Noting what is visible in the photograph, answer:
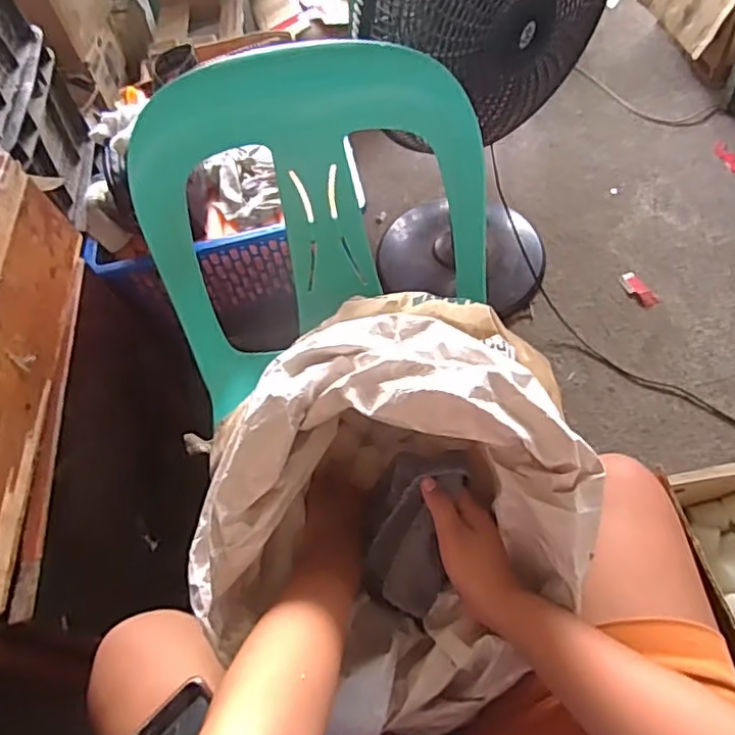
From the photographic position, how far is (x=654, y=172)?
57.99 inches

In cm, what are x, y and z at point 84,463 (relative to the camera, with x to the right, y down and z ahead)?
(-33.5, 10.9, 76.2)

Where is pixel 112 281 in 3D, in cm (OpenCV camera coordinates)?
(-33.6, -12.0, 82.1)

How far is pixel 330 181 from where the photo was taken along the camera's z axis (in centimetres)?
71.7

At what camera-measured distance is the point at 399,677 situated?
0.51m

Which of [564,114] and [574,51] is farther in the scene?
[564,114]

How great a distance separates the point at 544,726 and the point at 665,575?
0.17 metres

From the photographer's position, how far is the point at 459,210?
70.6 cm

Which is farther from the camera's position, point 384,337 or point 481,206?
point 481,206

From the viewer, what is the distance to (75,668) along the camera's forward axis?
621 millimetres

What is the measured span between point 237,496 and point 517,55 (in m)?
0.66

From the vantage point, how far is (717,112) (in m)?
1.52

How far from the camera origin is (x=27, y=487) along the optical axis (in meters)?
0.58

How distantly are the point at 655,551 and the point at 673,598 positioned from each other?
39mm

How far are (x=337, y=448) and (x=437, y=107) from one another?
39.9cm

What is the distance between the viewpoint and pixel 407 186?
1.55m

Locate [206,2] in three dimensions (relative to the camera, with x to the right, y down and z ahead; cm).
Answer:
(-47.5, -109.3, 174.6)

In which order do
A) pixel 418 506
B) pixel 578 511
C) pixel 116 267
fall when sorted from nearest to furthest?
pixel 578 511 → pixel 418 506 → pixel 116 267

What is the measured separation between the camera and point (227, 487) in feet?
1.61

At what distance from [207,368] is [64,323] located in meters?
0.19

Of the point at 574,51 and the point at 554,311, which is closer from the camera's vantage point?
the point at 574,51

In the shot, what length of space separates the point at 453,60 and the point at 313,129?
210 mm

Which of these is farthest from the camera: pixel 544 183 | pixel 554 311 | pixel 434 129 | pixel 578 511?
pixel 544 183
